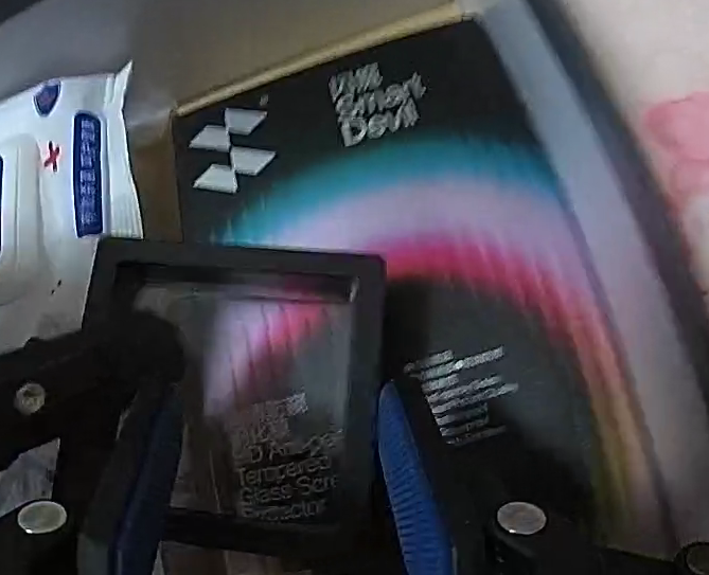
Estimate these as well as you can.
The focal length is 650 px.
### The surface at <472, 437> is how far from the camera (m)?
Around 0.146 m.

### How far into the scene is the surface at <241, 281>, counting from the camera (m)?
Maybe 0.156 m.

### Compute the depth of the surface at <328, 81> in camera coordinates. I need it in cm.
Somewhere near 18.5 cm.

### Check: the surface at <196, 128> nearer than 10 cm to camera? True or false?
false

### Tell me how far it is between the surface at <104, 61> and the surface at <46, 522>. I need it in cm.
~16.6 cm

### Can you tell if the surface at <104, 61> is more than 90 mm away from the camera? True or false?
true

